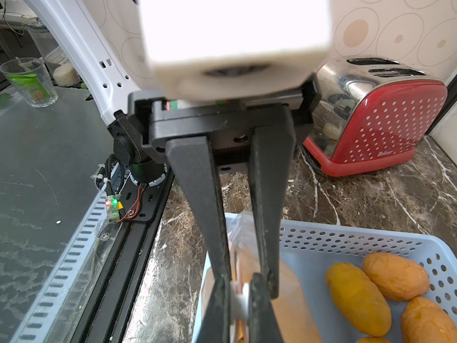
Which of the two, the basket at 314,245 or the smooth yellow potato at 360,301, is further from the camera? The basket is farther.
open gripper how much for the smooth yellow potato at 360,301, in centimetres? The smooth yellow potato at 360,301: about 5.5 cm.
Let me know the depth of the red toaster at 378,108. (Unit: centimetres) 37.1 cm, roughly.
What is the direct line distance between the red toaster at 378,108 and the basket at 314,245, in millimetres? roughly 251 mm
